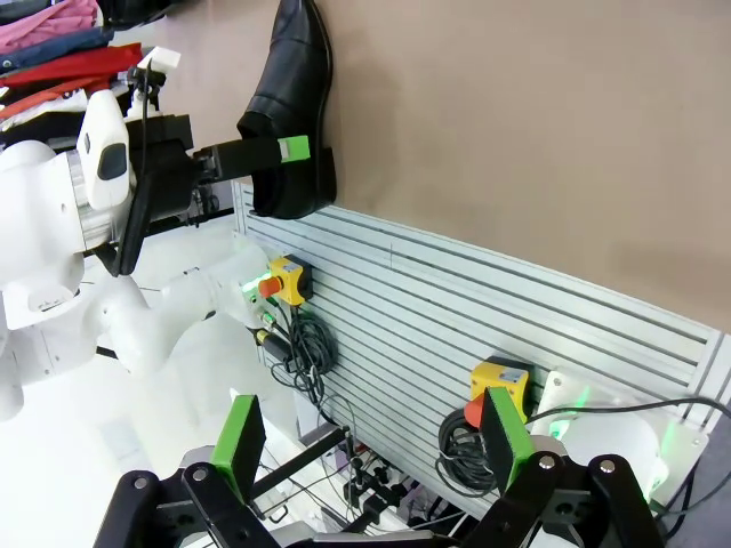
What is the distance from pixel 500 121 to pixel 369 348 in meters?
0.558

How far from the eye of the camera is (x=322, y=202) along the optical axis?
48.8cm

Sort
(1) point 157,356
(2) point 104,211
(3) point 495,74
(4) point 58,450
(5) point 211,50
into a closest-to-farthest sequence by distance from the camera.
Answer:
1. (2) point 104,211
2. (3) point 495,74
3. (5) point 211,50
4. (1) point 157,356
5. (4) point 58,450

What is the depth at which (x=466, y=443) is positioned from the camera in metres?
0.635

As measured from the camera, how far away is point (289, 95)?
0.407 m

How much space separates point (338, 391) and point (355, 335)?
19.8 cm

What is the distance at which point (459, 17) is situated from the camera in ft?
0.993

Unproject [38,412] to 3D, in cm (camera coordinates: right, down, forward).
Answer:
(-148.6, 60.4, 138.9)

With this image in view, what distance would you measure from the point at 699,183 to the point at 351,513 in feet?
3.019

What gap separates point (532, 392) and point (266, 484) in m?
0.442

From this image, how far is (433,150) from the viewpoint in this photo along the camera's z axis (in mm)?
377

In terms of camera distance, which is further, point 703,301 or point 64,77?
point 64,77

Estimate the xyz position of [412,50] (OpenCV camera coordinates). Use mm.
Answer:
(45, -217, 349)

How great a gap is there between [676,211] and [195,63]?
76.9cm

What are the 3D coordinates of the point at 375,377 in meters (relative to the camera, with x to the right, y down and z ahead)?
(0.020, 0.196, 0.816)

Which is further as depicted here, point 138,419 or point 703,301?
point 138,419

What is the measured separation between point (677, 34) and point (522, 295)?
0.377m

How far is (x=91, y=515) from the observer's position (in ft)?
5.362

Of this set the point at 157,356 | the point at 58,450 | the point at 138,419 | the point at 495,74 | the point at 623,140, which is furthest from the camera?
the point at 138,419

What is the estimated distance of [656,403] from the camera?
39.1cm

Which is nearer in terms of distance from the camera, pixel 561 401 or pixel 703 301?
pixel 703 301

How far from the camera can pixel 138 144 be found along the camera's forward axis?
0.941 feet

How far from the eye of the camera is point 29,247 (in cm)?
23.8
